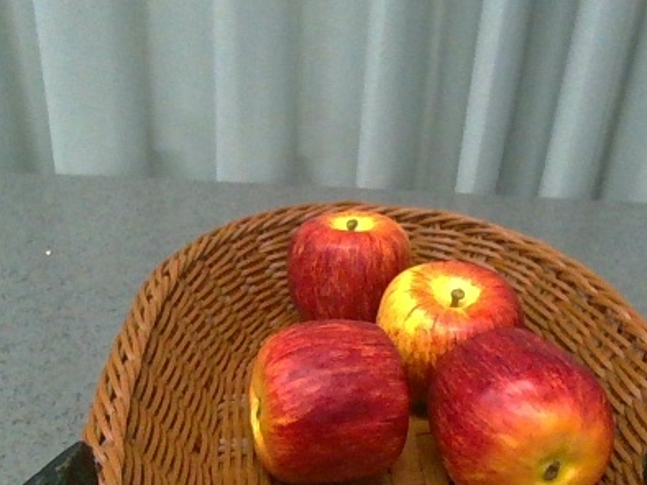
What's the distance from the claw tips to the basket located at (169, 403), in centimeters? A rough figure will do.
20
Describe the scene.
Four red and yellow apples sit together in a round woven basket. The basket is on a speckled gray surface, with pale, folded curtains behind it.
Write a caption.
Red and yellow apples rest in a brown wicker container on a gray surface.
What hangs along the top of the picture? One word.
Curtain
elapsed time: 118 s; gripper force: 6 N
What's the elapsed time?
The elapsed time is 118 s.
